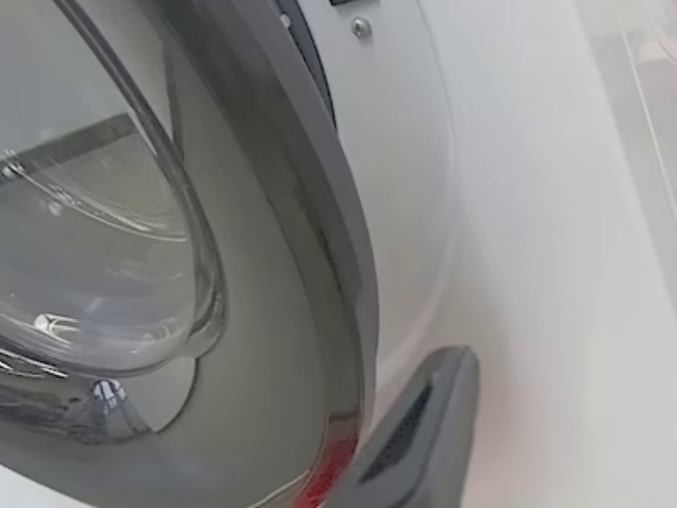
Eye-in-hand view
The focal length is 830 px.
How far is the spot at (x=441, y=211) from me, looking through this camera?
Close to 42 centimetres.
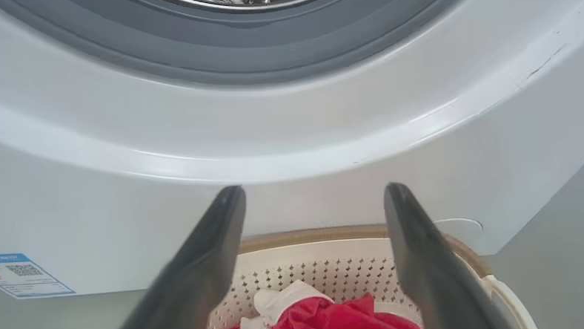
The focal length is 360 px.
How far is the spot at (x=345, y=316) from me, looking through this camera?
Close to 34 centimetres.
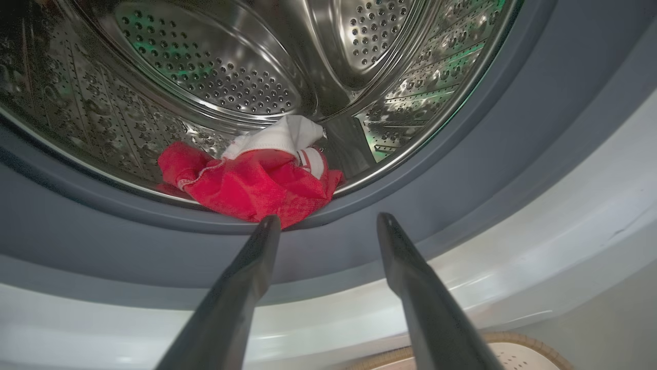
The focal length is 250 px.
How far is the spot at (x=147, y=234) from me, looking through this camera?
Close to 21 centimetres.
